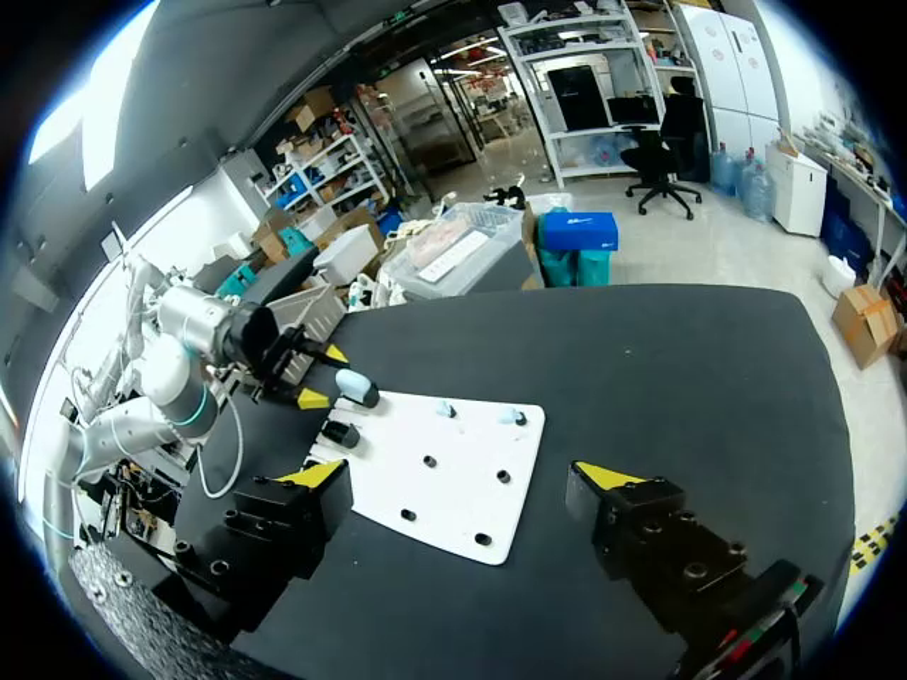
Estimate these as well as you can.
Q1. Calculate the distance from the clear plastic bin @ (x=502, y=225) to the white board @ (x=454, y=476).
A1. 74.6 centimetres

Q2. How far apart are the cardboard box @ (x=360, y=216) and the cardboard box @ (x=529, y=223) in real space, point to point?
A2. 219.8 centimetres

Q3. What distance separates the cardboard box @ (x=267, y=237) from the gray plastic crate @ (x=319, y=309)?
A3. 329.8 centimetres

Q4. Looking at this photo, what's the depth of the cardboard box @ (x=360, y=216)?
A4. 268.7 centimetres

